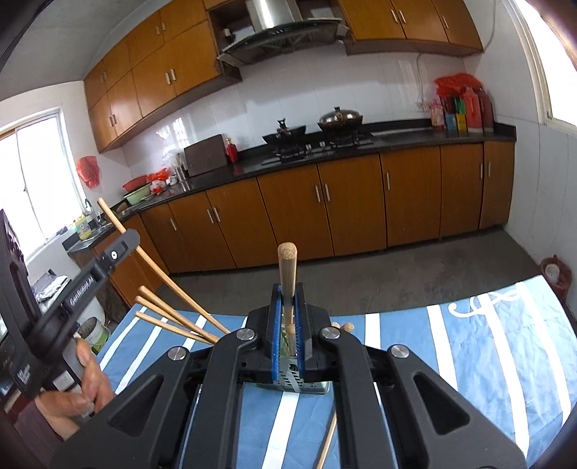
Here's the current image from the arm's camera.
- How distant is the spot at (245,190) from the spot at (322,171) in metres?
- 0.50 meters.
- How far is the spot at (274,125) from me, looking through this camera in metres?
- 1.70 meters.
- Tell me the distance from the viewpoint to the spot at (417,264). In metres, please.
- 1.31 meters.
